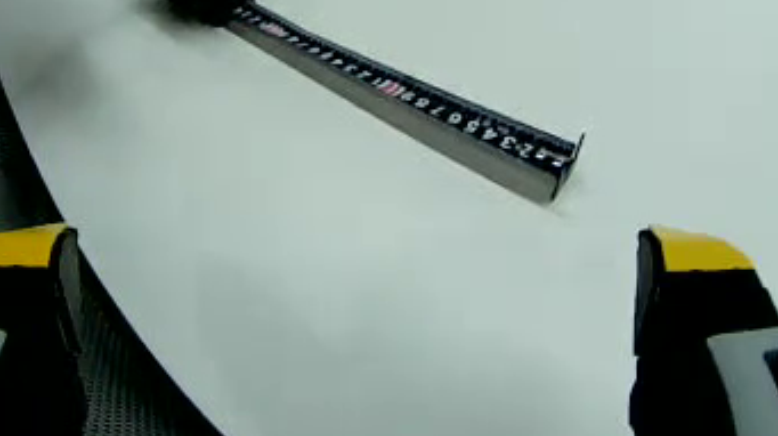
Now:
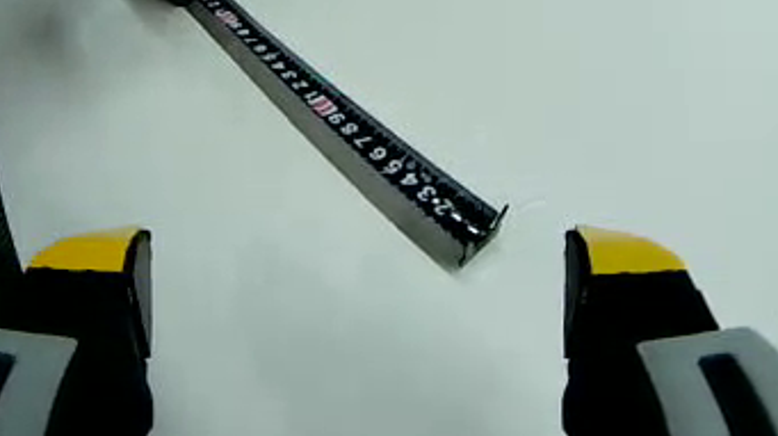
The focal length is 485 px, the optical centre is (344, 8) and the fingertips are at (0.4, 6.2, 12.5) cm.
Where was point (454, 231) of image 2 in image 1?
[543, 167]
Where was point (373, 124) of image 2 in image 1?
[441, 94]
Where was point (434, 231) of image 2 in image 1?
[526, 171]
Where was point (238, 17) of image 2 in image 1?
[283, 27]
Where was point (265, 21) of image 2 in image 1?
[308, 27]
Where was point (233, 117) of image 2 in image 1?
[302, 115]
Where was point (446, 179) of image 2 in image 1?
[520, 126]
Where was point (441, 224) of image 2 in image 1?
[530, 163]
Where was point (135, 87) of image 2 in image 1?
[193, 105]
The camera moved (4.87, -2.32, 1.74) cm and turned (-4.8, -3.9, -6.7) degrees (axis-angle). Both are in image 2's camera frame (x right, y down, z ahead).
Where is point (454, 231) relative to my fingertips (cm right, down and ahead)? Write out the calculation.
In image 1: (543, 167)
Lens distortion: too large to triangulate
Estimated depth ≈ 17.2 cm
Right of the camera ≈ 4.3 cm
Down from the camera ≈ 8.7 cm
From the fingertips = (right, down, depth) - fingertips = (4.3, 8.7, 17.2) - (0.4, 6.2, 12.5) = (3.9, 2.5, 4.7) cm
Between the fingers? no
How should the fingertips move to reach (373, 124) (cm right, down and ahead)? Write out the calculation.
In image 1: (441, 94)
Lens distortion: small
Corrected for the turn = (441, 94) rotated by (4.8, 3.9, 6.7) degrees = (466, 66)
Shift in x = 466 - 373 = 93 px
Pixels from centre = 466 - 344 = 122 px
Depth = (focal length · move right - pixels from centre · move ahead) / shift = (485 · 4.87 - 122 · 1.74) / 93 = (2361.95 - 212.28) / 93 = 2149.67 / 93 = 23.1 cm
Right of the camera = (x - centre x) · depth / focal length = (373 - 344) · 23.1 / 485 = 1.4 cm
Down from the camera = (y - centre y) · depth / focal length = (124 - 8) · 23.1 / 485 = 5.5 cm
From the fingertips = (right, down, depth) - fingertips = (1.4, 5.5, 23.1) - (0.4, 6.2, 12.5) = (1.0, -0.7, 10.6) cm
Between the fingers? no
